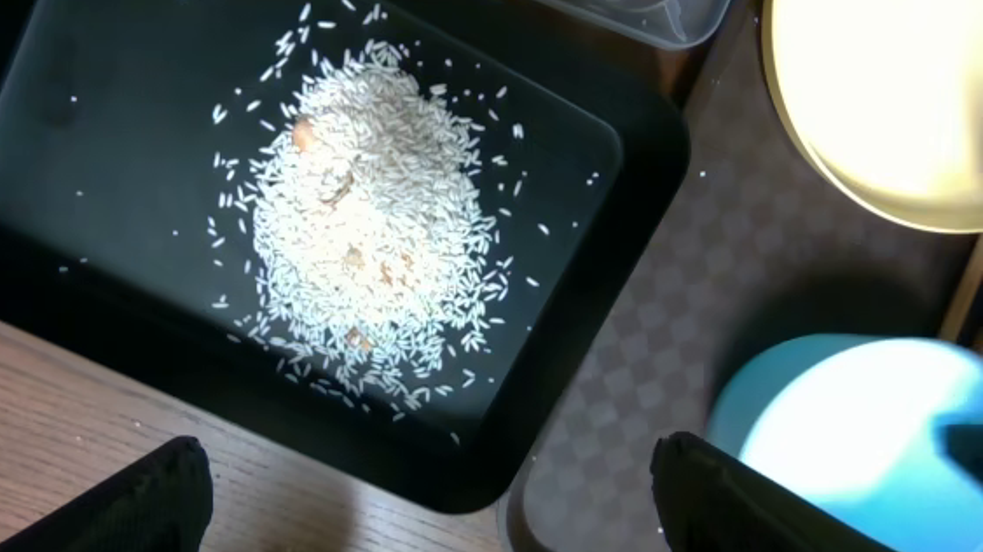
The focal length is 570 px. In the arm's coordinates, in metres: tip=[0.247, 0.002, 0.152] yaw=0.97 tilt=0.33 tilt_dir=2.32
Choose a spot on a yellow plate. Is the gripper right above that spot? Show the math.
Yellow plate: pixel (872, 21)
Going straight down, the gripper lands at: (399, 292)
Offset right in the image ~ 0.205 m
Offset up in the image ~ 0.121 m
Image right, in the arm's axes = (cos(yaw), sin(yaw)) = (cos(0.97), sin(0.97)) = (0.565, 0.825)
Image up, in the arm's axes = (-sin(yaw), cos(yaw)) = (-0.825, 0.565)
Move = offset right * image right + offset up * image up = 0.205 * (0.565, 0.825) + 0.121 * (-0.825, 0.565) = (0.016, 0.237) m
New position = tip + move = (0.247, 0.002) + (0.016, 0.237) = (0.263, 0.239) m
Distance to move = sqrt(0.016**2 + 0.237**2) = 0.238 m
Lined up (within 0.02 m)? 0.238 >= 0.02, so no
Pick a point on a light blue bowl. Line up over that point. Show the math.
Light blue bowl: pixel (837, 406)
Going straight down, the gripper lands at: (399, 292)
Offset right in the image ~ 0.201 m
Offset up in the image ~ -0.050 m
Image right, in the arm's axes = (cos(yaw), sin(yaw)) = (cos(0.97), sin(0.97)) = (0.565, 0.825)
Image up, in the arm's axes = (-sin(yaw), cos(yaw)) = (-0.825, 0.565)
Move = offset right * image right + offset up * image up = 0.201 * (0.565, 0.825) + (-0.050) * (-0.825, 0.565) = (0.155, 0.138) m
New position = tip + move = (0.247, 0.002) + (0.155, 0.138) = (0.402, 0.140) m
Distance to move = sqrt(0.155**2 + 0.138**2) = 0.208 m
Lined up before the move (within 0.02 m)? 0.208 >= 0.02, so no
